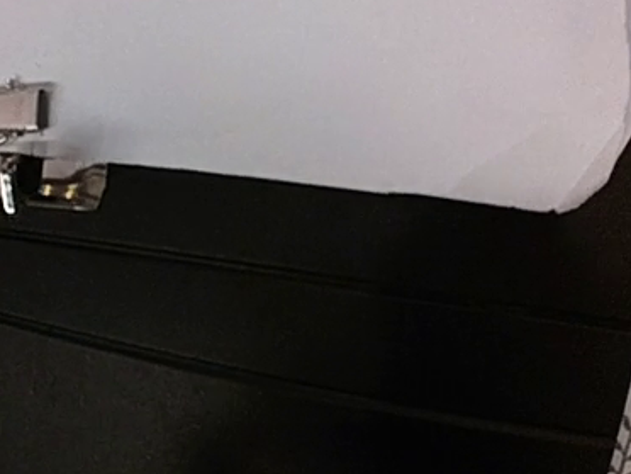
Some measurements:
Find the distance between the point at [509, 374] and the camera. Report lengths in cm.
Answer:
Roughly 9.3 centimeters
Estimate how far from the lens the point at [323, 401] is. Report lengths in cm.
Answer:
Roughly 10.1 centimeters
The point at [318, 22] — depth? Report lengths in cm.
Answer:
Roughly 9.9 centimeters
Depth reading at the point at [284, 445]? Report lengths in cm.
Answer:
Roughly 10.3 centimeters
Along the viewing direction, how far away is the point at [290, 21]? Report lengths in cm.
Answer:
Roughly 10.0 centimeters
